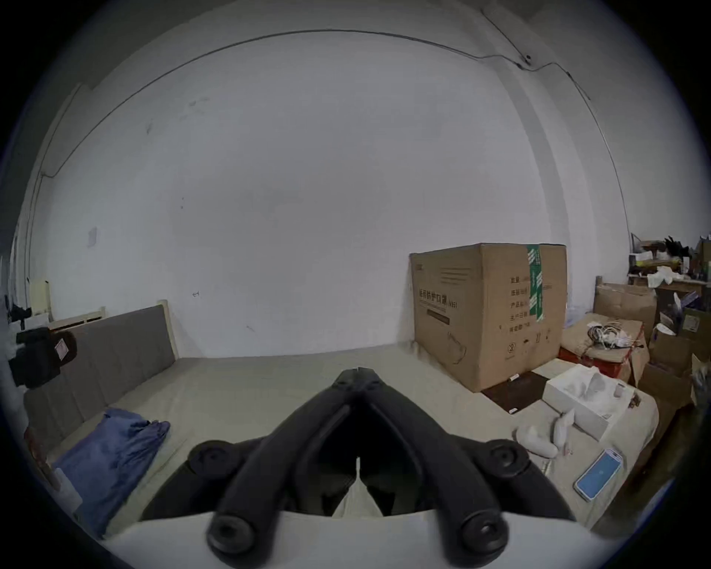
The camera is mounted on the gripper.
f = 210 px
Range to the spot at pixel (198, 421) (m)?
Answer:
The spot at pixel (198, 421) sits about 0.467 m away.
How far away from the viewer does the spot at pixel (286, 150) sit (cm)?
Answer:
101.4 cm, roughly.
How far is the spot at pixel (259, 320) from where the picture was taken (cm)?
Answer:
I'd estimate 107.1 cm.
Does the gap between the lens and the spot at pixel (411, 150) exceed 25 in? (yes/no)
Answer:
Yes.
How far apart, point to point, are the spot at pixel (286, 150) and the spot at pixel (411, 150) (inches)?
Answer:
Roughly 29.5 in.
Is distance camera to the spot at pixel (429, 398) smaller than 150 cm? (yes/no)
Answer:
Yes.
